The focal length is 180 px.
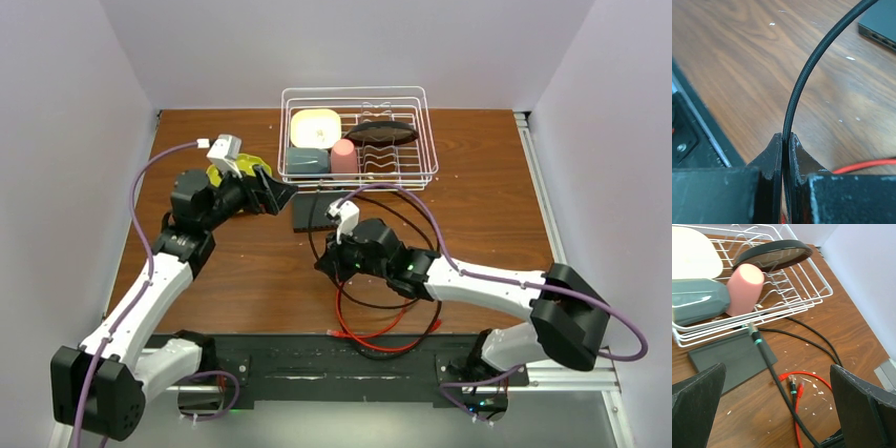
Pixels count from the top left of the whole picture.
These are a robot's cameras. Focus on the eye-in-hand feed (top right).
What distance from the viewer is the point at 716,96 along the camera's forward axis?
34.8 cm

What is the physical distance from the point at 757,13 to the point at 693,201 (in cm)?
36.4

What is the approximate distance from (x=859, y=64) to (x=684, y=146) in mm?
334

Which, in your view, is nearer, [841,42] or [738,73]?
[841,42]

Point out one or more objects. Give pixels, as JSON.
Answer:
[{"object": "black cable", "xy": [798, 88]}]

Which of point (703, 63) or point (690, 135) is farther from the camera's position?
point (703, 63)

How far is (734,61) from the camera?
34.2cm

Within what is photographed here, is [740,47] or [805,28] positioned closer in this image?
[805,28]

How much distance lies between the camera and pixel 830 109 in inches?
10.06

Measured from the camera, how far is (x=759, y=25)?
1.079 ft

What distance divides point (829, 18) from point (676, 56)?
0.34m

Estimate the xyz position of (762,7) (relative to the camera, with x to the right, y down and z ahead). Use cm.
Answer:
(-3.9, -18.9, 33.3)

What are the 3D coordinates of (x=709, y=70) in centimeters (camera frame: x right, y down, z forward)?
(-14.6, -8.2, 36.5)

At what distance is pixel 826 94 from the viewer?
0.856 ft

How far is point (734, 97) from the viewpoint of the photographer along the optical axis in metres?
0.33

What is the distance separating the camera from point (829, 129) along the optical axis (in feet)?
0.83

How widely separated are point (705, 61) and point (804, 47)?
20.9 centimetres

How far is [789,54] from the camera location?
0.30m
